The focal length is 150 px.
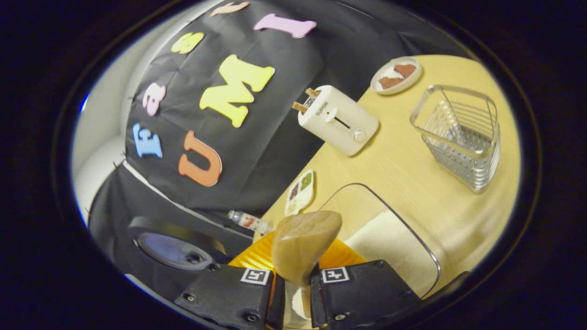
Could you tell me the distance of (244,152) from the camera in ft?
2.426

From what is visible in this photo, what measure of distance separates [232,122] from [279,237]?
2.412 ft

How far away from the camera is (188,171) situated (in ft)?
2.592

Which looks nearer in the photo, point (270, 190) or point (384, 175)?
point (384, 175)

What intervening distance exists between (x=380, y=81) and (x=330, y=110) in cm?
29.4

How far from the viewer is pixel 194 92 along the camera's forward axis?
603 millimetres

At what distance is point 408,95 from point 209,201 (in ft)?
3.669

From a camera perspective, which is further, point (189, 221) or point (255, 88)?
point (189, 221)

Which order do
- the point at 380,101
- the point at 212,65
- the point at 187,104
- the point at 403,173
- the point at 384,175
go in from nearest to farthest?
the point at 403,173 < the point at 384,175 < the point at 380,101 < the point at 212,65 < the point at 187,104

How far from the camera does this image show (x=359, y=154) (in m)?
0.366

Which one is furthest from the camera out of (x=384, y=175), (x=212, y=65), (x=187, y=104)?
(x=187, y=104)

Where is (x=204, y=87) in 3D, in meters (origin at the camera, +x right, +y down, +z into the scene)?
(-0.467, -0.467, 0.595)

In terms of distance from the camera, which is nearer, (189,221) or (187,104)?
(187,104)

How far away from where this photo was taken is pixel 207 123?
0.686 metres

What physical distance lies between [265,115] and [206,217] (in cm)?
85.5

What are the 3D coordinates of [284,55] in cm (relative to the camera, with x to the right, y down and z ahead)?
(-4.2, -54.9, 50.3)

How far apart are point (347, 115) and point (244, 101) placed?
1.739 ft

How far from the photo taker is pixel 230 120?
2.227 ft

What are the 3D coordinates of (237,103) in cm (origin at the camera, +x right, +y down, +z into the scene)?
(-26.6, -33.5, 63.9)

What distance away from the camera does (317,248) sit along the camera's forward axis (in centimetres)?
6.5

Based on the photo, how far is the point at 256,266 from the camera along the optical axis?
2.88 inches

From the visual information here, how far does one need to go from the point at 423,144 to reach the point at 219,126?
0.809 m

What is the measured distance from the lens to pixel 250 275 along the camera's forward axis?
5.8 cm
